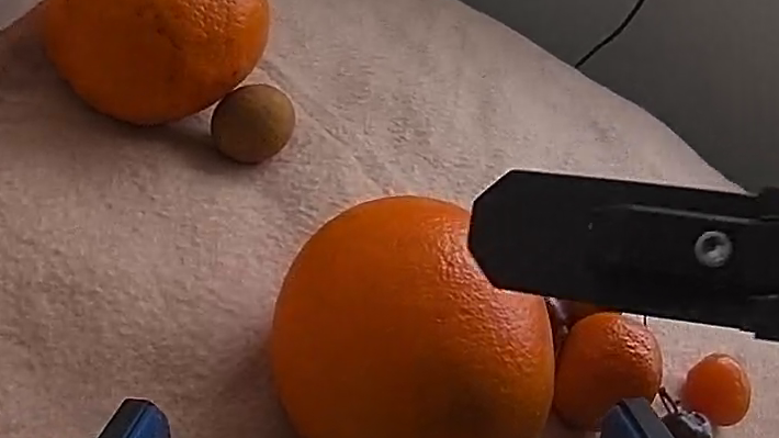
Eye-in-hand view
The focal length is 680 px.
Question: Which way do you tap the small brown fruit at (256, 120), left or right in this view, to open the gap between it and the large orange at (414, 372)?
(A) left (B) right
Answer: A

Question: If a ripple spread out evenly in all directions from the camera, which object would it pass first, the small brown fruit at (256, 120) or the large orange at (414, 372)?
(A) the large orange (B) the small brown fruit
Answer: A

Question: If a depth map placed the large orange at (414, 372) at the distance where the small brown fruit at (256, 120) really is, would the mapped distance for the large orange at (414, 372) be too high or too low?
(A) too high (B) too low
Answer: A

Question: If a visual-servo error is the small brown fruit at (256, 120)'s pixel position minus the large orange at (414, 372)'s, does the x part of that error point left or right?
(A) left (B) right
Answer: A

